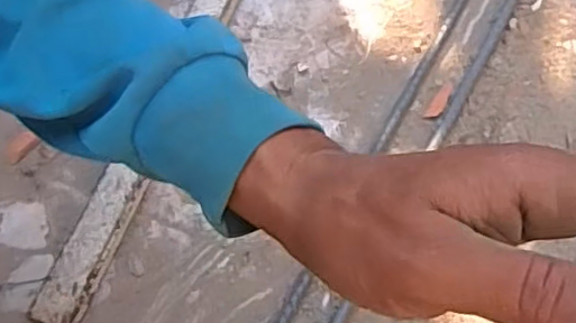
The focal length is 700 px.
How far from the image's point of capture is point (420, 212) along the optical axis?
210mm

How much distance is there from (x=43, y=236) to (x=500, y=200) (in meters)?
0.487

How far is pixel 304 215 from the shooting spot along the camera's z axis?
23.4cm

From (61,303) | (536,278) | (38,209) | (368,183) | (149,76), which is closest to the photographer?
(536,278)

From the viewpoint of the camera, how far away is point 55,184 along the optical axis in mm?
624

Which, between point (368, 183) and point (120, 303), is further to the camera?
point (120, 303)

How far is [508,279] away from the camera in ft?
0.640

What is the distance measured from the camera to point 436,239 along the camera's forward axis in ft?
0.670

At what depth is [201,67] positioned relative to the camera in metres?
0.274

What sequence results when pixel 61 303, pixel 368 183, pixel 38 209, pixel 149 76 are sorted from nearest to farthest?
pixel 368 183
pixel 149 76
pixel 61 303
pixel 38 209

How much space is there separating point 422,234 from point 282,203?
2.24 inches

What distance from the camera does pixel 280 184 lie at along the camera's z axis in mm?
247

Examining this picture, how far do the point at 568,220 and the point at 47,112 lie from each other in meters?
0.205

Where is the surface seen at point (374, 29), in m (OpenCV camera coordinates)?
(0.087, -0.132, 0.702)

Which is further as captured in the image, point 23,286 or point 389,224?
point 23,286

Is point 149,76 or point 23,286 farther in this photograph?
point 23,286

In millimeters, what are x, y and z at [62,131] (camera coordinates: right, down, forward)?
(-103, -13, 314)

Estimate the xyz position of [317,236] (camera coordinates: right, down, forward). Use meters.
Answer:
(0.010, 0.025, 0.228)

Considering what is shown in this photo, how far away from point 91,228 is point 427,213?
429mm

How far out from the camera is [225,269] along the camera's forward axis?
0.588 m

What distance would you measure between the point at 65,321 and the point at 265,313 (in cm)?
16.1

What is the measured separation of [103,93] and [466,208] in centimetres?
15.3

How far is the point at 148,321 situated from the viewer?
567 mm
